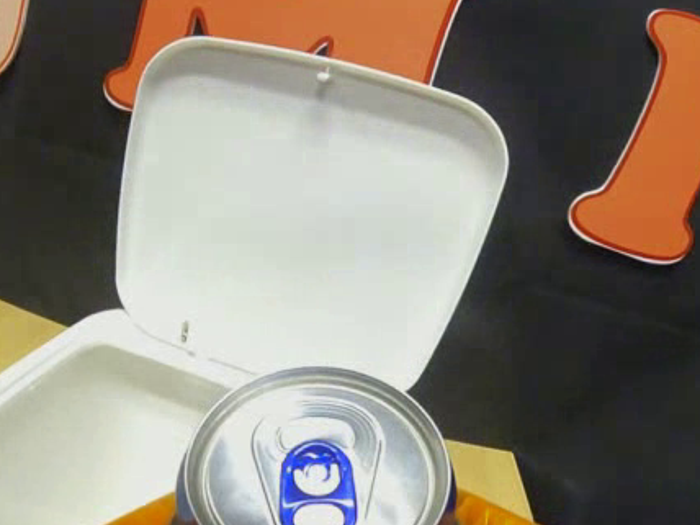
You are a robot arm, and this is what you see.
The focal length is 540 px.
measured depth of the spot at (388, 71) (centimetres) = 43
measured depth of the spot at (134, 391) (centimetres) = 30
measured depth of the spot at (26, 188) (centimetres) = 55
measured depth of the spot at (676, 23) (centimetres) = 36
